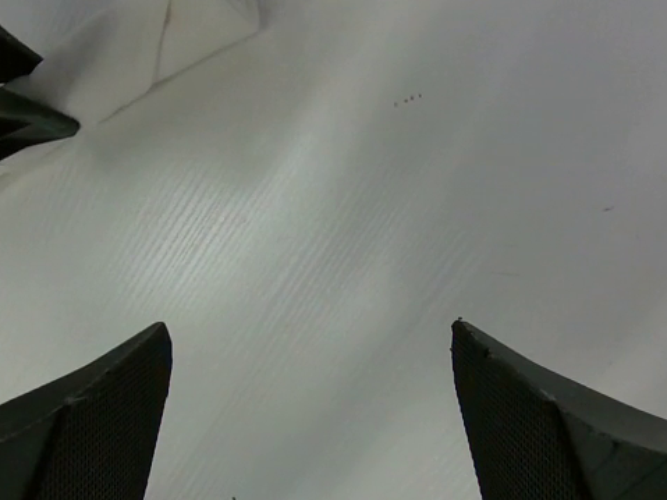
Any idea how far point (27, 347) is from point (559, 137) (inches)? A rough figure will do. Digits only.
13

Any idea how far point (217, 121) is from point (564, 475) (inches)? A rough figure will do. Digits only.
10

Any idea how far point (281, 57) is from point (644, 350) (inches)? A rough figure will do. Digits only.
9

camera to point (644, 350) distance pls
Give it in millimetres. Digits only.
255

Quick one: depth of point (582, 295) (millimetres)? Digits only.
258

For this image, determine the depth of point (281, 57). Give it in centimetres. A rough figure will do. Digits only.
28

